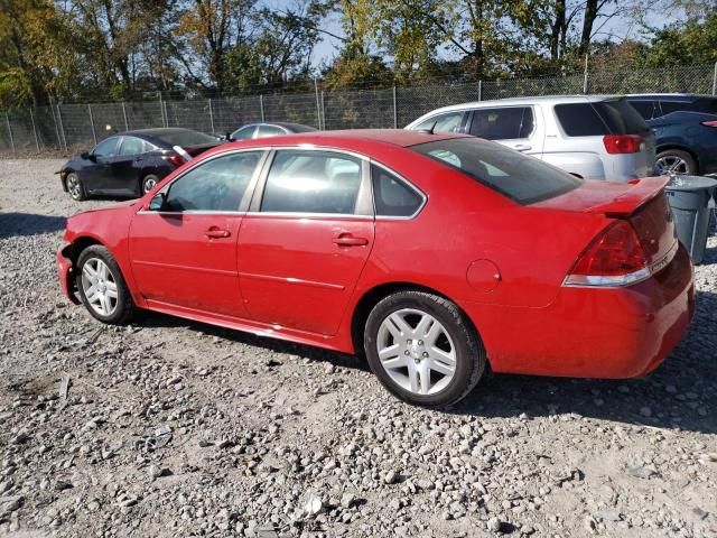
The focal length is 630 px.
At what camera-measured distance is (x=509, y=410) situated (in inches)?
140

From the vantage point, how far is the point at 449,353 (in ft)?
11.3

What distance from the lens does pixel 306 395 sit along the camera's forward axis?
3904mm

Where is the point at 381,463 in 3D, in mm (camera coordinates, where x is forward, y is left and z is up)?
(3127, -114, -963)

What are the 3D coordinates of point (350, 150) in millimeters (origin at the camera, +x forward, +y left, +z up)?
(3816, 51, 715)

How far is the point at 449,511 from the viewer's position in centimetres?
272

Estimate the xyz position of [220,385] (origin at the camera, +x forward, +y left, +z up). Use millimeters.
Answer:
(4102, 899, -754)

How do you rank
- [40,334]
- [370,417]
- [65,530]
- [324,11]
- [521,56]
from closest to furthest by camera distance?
[65,530] → [370,417] → [40,334] → [521,56] → [324,11]

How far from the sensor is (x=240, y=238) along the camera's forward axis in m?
4.11

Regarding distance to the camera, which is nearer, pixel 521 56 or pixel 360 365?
pixel 360 365

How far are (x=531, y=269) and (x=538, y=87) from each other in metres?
16.0

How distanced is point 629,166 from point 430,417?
15.6 feet

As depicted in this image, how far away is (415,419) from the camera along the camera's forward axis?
11.5 ft

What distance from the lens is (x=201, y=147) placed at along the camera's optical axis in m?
11.8

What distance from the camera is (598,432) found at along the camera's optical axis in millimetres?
3287

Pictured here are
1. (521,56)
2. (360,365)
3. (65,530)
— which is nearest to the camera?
(65,530)

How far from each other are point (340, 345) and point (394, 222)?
33.9 inches

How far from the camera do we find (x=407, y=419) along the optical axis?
11.6 feet

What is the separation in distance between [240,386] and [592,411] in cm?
214

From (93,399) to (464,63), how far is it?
20.7 metres

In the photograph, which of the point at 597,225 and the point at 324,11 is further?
the point at 324,11

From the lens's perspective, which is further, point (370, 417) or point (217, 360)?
point (217, 360)

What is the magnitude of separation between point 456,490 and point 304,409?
3.82 feet
